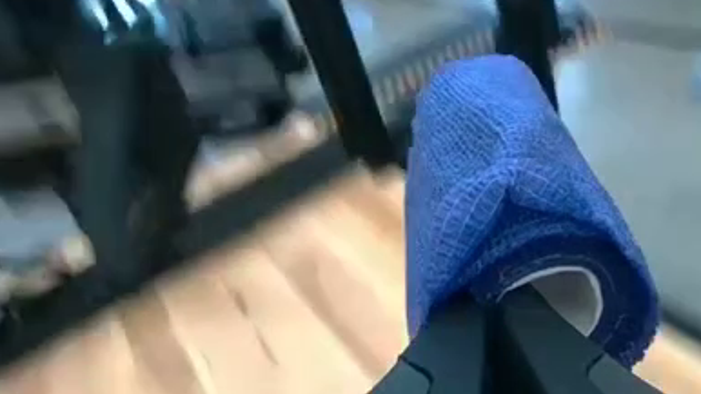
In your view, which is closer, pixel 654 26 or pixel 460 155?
pixel 460 155

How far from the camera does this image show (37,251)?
0.604 metres

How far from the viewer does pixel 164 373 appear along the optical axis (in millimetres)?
443

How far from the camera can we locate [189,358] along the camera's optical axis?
44.6cm

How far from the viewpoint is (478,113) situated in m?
0.119

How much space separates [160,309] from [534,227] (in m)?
0.464

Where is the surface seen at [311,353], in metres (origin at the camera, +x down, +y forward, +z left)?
(0.106, 0.406, 0.025)

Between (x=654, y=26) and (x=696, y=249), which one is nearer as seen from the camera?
(x=696, y=249)

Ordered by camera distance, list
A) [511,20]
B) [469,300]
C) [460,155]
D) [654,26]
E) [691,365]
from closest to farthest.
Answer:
1. [469,300]
2. [460,155]
3. [691,365]
4. [511,20]
5. [654,26]

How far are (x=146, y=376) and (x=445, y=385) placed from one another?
0.427 metres

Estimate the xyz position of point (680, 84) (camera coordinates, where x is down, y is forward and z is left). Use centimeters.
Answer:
(-41.9, 202.7, -121.7)

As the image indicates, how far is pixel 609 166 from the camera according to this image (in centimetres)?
175.8

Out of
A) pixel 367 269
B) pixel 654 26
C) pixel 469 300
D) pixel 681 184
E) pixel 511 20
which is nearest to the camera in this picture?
pixel 469 300

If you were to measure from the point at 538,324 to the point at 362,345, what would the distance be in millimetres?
328

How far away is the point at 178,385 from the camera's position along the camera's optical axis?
427 mm

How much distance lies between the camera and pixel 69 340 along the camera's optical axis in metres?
0.517

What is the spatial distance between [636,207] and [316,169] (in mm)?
1271

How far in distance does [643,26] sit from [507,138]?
9.462ft

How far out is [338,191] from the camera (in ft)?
1.892

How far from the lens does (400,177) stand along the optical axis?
56.1cm

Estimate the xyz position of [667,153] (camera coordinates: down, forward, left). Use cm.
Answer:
(-13.7, 171.2, -98.5)

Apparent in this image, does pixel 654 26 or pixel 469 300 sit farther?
pixel 654 26

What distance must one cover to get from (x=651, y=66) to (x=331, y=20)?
2.125 meters
